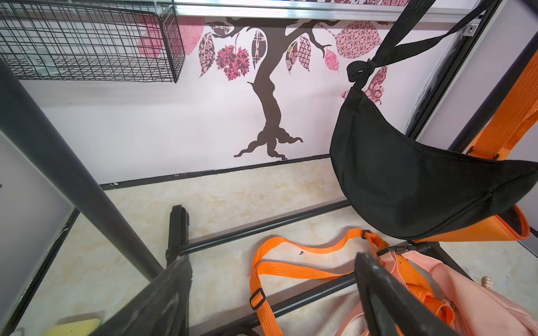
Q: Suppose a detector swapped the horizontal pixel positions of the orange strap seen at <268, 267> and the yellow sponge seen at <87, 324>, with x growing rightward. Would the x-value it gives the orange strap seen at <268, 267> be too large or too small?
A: too small
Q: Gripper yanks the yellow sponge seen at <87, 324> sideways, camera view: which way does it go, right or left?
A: right
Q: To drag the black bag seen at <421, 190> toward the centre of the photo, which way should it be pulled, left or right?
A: left
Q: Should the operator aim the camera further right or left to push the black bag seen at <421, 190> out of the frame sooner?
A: left
